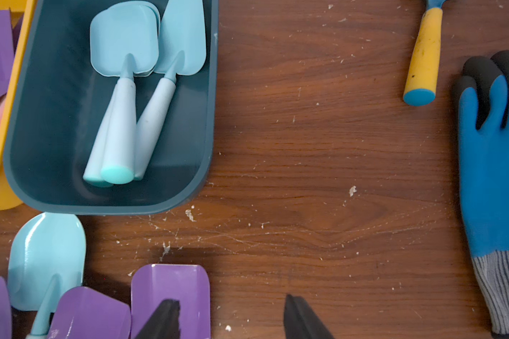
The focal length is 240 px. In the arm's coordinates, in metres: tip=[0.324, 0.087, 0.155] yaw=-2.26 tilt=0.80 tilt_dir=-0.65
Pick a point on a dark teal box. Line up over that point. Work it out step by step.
Dark teal box: at (46, 126)
Where the gripper would land: (234, 286)
Gap right in the image ≈ -0.172 m
Gap up in the image ≈ 0.129 m
Image right, in the arm's axes = (cos(yaw), sin(yaw)) = (cos(-2.26), sin(-2.26)) = (-0.636, -0.772)
Image up, in the arm's axes = (-sin(yaw), cos(yaw)) = (0.772, -0.636)
Move = gap right * image right + gap up * image up = -0.172 * (-0.636, -0.772) + 0.129 * (0.772, -0.636) = (0.209, 0.051) m
Target = tip + move = (0.324, 0.087) + (0.209, 0.051) = (0.533, 0.138) m
Distance to move = sqrt(0.209^2 + 0.051^2) = 0.215 m
Lined up before moving (within 0.02 m)? 0.215 >= 0.02, so no
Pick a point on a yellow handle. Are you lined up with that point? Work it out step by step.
Yellow handle: at (424, 55)
Where the gripper would land: (234, 286)
Gap right in the image ≈ 0.198 m
Gap up in the image ≈ 0.210 m
Image right, in the arm's axes = (cos(yaw), sin(yaw)) = (cos(-2.26), sin(-2.26)) = (-0.636, -0.772)
Image up, in the arm's axes = (-sin(yaw), cos(yaw)) = (0.772, -0.636)
Move = gap right * image right + gap up * image up = 0.198 * (-0.636, -0.772) + 0.210 * (0.772, -0.636) = (0.036, -0.286) m
Target = tip + move = (0.324, 0.087) + (0.036, -0.286) = (0.360, -0.199) m
Distance to move = sqrt(0.036^2 + (-0.286)^2) = 0.288 m
Lined up (within 0.02 m)? 0.288 >= 0.02, so no
